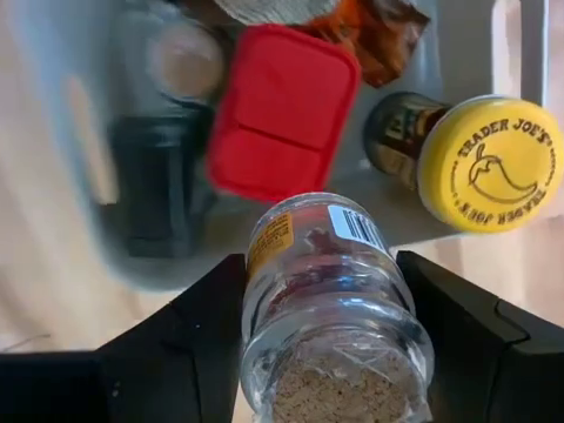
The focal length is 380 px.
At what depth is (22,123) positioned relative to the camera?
221 millimetres

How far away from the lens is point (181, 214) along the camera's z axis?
24.0 centimetres

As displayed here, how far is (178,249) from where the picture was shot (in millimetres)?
249

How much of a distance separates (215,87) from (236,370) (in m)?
0.171

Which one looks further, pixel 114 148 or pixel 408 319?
pixel 114 148

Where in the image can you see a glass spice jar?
(330, 310)

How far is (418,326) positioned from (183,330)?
4.2 centimetres

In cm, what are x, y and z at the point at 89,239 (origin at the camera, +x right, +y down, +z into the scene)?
(-12.2, 1.7, 24.5)

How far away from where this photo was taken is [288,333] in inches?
2.67

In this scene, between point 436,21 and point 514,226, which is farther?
point 436,21

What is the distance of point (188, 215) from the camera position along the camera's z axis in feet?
0.790

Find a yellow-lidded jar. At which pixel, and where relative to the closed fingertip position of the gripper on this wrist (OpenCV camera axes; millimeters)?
(489, 162), offset (58, -34, 20)

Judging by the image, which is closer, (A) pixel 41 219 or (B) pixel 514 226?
(B) pixel 514 226

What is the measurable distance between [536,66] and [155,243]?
26.1cm

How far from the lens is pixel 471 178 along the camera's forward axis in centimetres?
13.0

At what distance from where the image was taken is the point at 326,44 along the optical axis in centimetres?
14.2

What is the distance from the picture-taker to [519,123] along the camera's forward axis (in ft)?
0.414

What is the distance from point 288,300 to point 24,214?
0.231 m

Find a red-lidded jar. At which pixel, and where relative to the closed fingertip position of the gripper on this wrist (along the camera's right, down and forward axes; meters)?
[284, 112], offset (-0.012, -0.056, 0.037)

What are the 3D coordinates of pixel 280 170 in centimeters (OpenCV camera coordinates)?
(-0.1, -1.6, 15.2)
